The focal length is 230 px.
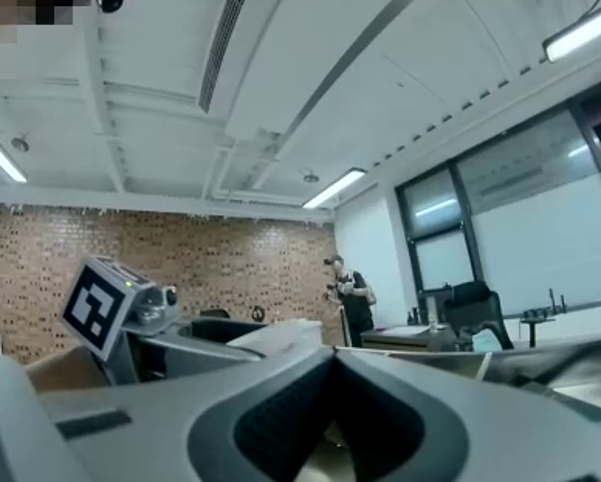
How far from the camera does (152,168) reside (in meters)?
2.734

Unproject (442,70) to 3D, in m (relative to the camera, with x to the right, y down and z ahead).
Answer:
(1.209, -1.528, 1.533)

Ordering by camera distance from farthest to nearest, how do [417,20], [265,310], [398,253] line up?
1. [265,310]
2. [398,253]
3. [417,20]

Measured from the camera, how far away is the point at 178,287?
10.321 feet

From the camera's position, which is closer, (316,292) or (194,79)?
(194,79)

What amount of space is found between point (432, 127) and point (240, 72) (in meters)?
2.233

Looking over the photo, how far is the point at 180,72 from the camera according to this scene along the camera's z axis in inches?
59.90

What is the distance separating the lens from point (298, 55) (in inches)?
49.92

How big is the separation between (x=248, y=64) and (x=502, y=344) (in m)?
2.685

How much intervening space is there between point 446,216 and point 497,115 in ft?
4.400

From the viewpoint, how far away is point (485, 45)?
1190mm

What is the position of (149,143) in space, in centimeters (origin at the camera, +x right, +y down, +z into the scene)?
(-167.5, -102.4, 227.9)

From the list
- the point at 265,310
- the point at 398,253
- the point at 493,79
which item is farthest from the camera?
the point at 265,310

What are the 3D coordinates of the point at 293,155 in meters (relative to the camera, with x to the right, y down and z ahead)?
(-0.105, -1.060, 2.827)

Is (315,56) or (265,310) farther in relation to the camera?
(265,310)

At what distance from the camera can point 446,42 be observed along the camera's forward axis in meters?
1.251

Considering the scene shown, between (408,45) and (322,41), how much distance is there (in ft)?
2.485

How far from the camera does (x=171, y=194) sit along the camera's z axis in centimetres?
347.9

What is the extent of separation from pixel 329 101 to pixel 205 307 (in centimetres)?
297.1

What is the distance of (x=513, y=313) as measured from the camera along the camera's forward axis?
5.938 feet

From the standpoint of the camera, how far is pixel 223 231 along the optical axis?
140.42 inches

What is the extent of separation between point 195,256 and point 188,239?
0.909ft

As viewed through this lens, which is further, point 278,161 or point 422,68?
point 278,161
